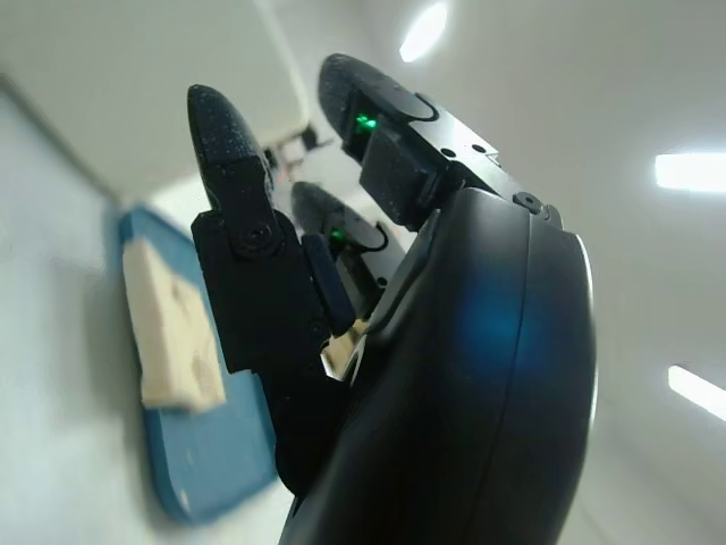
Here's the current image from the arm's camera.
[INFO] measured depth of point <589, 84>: 2.1 meters
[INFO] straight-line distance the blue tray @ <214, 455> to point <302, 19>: 4.2 meters
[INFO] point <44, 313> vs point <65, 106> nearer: Point <44, 313>
